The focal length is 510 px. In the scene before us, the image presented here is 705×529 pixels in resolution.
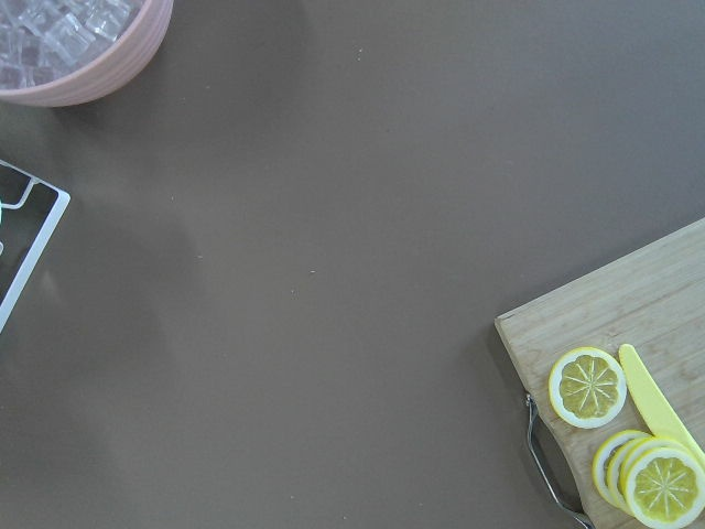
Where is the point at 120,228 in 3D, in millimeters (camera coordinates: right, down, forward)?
(-186, -31, 409)

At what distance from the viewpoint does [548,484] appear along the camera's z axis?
39.1cm

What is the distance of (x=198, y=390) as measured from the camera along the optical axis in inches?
15.70

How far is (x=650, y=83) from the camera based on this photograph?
1.361 ft

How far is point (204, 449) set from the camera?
395mm

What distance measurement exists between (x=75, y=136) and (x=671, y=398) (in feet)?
1.664

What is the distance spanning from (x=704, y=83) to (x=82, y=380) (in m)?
0.553

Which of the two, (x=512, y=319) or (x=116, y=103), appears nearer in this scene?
(x=512, y=319)

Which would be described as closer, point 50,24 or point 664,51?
point 50,24

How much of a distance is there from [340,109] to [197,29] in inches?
5.37

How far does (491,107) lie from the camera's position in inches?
16.31

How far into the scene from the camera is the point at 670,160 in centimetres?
41.0

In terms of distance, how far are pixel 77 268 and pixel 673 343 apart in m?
0.465

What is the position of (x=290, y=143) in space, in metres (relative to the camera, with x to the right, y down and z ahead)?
(-0.051, -0.100, 0.413)

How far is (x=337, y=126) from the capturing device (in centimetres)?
41.4

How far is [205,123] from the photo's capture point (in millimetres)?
415

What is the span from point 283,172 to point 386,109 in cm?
9.7

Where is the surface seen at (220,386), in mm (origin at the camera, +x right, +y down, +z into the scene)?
(-103, 92, 399)

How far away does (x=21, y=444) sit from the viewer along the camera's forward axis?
0.397 m

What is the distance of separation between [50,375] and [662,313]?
47.5 centimetres
